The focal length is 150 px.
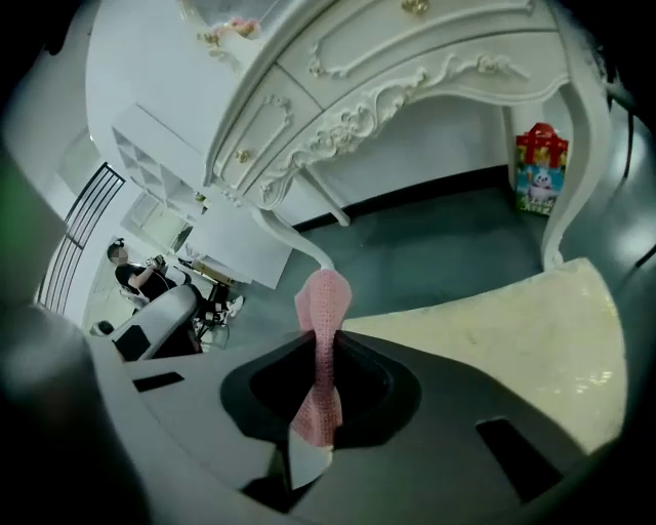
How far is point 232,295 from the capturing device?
196.7 cm

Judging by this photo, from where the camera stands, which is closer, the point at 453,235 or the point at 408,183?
the point at 453,235

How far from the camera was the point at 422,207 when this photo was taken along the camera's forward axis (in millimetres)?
694

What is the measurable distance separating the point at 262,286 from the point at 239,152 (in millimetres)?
1321

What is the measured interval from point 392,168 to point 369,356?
0.794 m

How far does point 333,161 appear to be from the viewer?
70.7cm

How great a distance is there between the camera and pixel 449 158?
480mm

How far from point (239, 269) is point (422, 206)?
1228mm

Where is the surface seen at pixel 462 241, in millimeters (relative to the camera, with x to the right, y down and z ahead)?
(548, -62, 496)

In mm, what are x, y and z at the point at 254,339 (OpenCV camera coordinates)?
(-575, 678, 1114)

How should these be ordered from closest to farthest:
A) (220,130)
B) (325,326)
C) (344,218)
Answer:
(325,326) → (220,130) → (344,218)

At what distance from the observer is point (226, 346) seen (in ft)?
4.607

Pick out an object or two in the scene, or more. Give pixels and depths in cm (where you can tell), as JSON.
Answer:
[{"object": "pink cloth", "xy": [322, 307], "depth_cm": 10.6}, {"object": "red gift bag", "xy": [540, 169]}]

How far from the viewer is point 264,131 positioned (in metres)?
0.253

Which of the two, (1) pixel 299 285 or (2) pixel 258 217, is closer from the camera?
(2) pixel 258 217

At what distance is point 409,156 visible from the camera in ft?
1.818

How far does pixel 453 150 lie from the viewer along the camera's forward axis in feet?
1.455

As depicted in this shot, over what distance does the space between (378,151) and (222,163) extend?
611 mm
